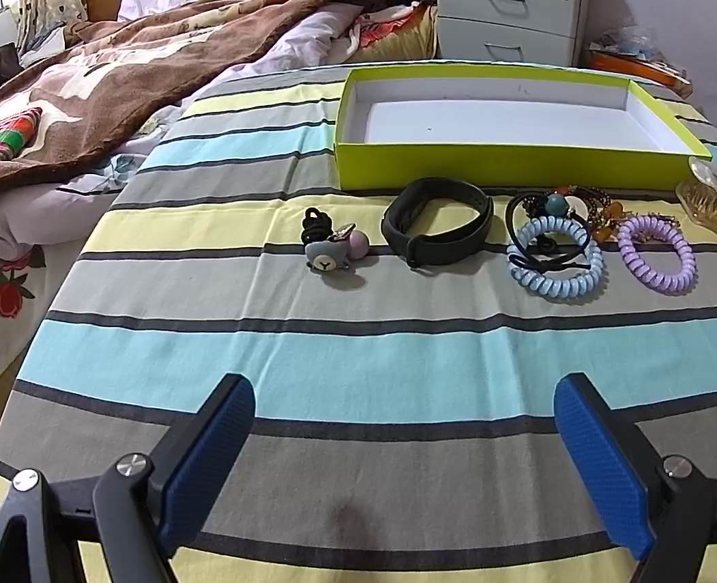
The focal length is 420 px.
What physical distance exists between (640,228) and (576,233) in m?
0.046

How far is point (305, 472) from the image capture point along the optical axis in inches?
5.83

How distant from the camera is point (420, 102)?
344 mm

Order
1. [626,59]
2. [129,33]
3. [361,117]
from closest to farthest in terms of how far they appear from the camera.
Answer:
[361,117] < [626,59] < [129,33]

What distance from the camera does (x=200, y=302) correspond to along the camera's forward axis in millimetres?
212

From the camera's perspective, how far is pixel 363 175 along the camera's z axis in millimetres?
252

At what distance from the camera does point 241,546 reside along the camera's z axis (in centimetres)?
12.9

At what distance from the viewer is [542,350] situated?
17.3 cm

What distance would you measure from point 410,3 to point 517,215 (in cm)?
110.1

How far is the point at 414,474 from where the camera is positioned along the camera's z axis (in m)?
0.144

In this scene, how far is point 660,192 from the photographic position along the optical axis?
24.1 centimetres

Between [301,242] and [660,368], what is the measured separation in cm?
19.8

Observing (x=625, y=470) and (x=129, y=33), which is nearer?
(x=625, y=470)

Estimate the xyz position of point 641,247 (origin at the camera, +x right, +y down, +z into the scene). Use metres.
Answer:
(0.166, -0.024, 0.206)

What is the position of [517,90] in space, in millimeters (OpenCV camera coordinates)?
(145, -187, 338)

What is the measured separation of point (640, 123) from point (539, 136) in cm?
12.9

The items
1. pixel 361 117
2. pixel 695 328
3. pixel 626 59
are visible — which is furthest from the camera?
pixel 626 59

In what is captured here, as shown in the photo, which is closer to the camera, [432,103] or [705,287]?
[705,287]

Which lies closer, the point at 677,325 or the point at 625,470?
the point at 625,470

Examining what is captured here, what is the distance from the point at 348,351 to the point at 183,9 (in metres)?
1.480

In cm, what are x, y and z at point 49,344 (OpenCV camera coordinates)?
(-18.5, 3.4, 19.9)

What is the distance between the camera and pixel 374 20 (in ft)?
3.040

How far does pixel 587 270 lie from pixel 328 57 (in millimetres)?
804
